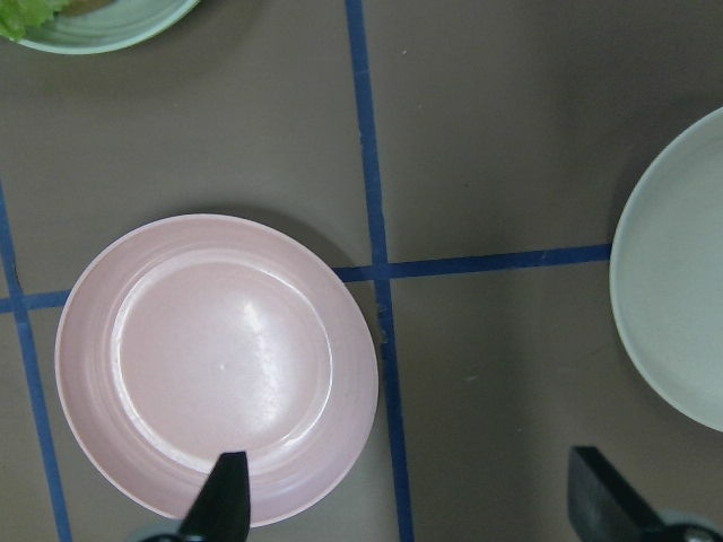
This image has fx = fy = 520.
To touch the light blue plate at 124,23, the robot must shift its gripper 15.5 centimetres to the left, 18.7 centimetres up and 16.8 centimetres forward.
Seen from the wrist camera, the pale pink plate at 211,339 is offset from the fingertips by 11.3 centimetres to the left.
